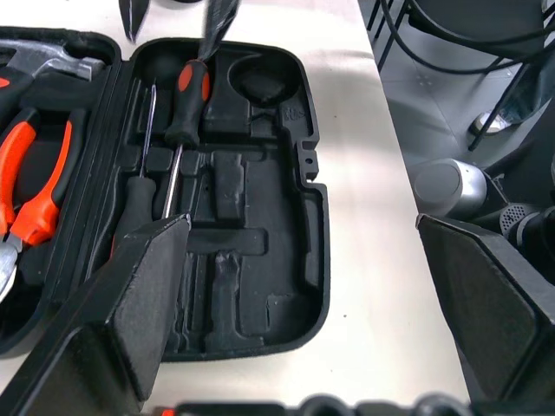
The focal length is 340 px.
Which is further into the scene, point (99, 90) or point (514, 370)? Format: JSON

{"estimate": "point (99, 90)"}

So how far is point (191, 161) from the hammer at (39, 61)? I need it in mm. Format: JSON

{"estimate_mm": 142}

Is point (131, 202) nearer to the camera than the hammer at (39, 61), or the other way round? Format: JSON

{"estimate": "point (131, 202)"}

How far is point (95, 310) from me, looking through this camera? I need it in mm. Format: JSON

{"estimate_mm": 59}

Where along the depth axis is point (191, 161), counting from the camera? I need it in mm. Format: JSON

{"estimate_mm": 223}

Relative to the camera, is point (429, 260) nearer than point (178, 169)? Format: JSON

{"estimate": true}

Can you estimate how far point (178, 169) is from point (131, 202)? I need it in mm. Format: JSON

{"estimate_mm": 36}

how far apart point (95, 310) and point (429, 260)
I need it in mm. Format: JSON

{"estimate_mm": 84}

